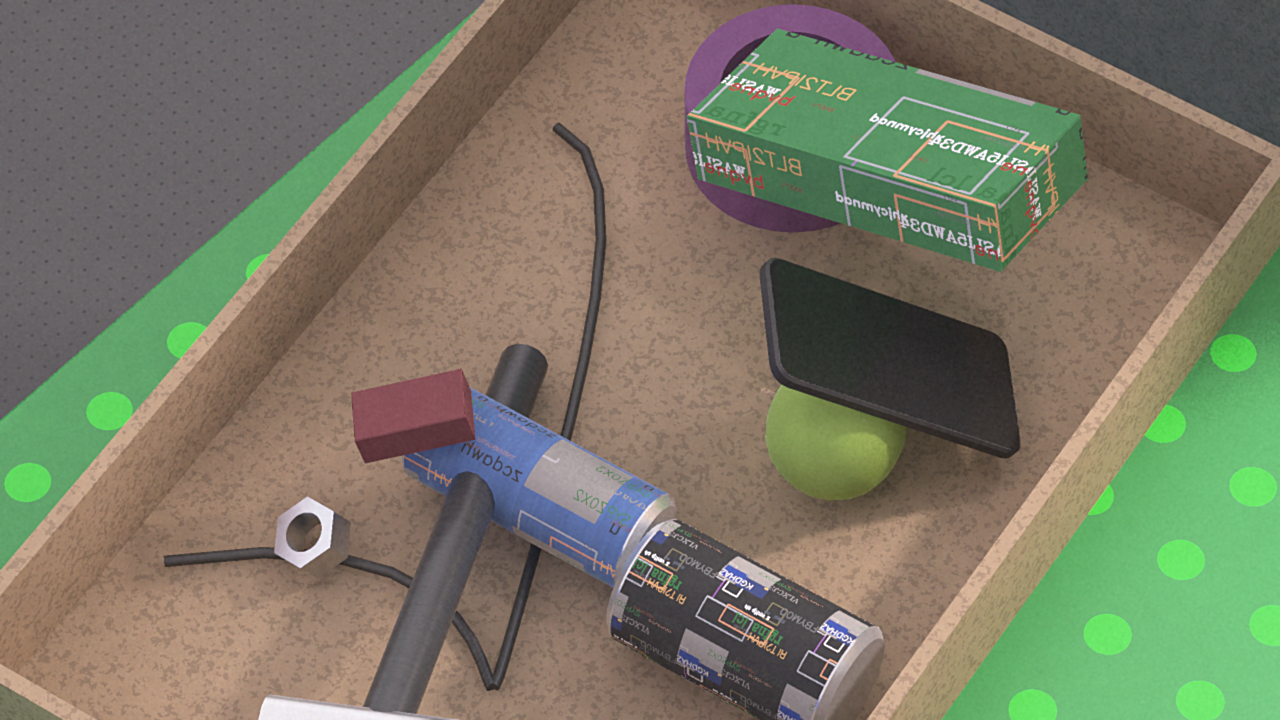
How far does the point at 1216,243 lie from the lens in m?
2.542

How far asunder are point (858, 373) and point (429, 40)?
4.360 ft

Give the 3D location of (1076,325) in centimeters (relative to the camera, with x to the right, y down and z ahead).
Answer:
(22.2, -1.8, 260.3)

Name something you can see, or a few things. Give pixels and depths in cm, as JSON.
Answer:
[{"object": "box", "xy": [889, 148], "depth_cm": 252.0}]

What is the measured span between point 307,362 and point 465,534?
0.569ft

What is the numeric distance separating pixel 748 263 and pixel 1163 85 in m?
0.557

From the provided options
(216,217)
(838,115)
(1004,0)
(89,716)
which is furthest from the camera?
(216,217)

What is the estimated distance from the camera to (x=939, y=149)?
8.246 ft

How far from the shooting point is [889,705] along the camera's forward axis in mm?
2392

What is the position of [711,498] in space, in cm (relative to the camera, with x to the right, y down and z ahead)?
(3.6, 6.9, 254.6)

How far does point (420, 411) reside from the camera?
2.484 metres

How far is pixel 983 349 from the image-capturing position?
255.3 cm

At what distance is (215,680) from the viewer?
2.489 meters

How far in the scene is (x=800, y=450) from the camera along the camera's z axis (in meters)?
2.497

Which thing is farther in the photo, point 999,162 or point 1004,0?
point 1004,0

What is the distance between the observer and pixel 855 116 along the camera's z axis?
254.5 cm

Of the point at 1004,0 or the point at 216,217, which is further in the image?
the point at 216,217

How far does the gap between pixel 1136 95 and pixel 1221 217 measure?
85mm
